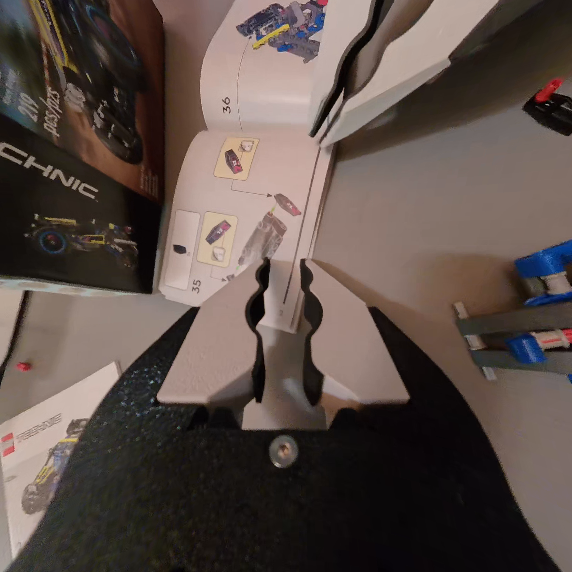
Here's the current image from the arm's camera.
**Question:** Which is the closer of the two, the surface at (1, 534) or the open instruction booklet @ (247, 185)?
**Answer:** open instruction booklet @ (247, 185)

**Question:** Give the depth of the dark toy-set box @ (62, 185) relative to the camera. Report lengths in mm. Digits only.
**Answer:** 124

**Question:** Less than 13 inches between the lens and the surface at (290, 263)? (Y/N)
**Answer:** Y.

